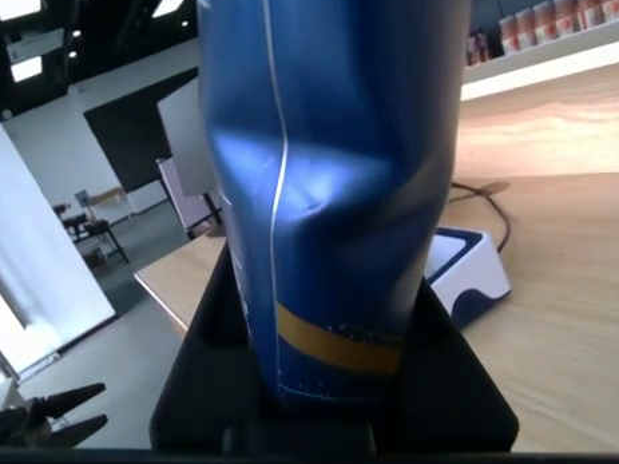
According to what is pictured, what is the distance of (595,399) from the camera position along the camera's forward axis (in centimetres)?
31.1

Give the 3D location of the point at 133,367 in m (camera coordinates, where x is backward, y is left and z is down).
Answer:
(-2.712, 1.138, 0.867)

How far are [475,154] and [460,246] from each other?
36.3 centimetres

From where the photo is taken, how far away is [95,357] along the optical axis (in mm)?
3128

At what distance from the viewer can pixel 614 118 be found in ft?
1.79

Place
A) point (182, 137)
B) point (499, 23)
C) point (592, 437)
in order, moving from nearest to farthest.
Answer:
1. point (592, 437)
2. point (182, 137)
3. point (499, 23)

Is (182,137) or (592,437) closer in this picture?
(592,437)

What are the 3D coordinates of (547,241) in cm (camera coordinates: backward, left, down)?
(-50.5, -26.2, 1.0)

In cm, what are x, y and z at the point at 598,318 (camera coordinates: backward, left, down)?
(-37.4, -23.4, 7.1)

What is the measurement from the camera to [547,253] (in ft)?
1.59

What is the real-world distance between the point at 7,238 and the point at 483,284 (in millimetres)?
3752

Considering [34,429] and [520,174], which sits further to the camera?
[520,174]

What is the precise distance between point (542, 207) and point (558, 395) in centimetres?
31.7

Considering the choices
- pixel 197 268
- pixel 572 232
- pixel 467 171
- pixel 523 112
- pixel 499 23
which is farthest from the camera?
pixel 499 23

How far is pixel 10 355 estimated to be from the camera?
3202 millimetres

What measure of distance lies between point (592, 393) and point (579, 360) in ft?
0.11

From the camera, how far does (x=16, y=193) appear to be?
3170 mm

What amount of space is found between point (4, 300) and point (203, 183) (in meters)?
2.97

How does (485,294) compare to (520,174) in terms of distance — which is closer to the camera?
(485,294)

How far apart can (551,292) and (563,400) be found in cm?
13.1

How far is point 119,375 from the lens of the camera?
8.860 ft

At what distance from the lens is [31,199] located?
322.7 centimetres

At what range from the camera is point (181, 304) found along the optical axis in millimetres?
816
